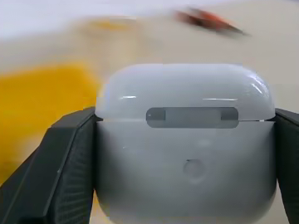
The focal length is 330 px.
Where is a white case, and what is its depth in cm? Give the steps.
Location: (186, 147)
Opposite edges: (97, 147), (274, 145)
Apparent span = sqrt((274 - 97)^2 + (147 - 145)^2) = 177 px
Actual span: about 4.9 cm
Depth = focal length * actual span / apparent span = 330 * 4.9 / 177 = 9.1 cm
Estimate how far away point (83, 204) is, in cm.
8.0
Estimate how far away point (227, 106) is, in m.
0.087
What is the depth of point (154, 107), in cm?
8.7
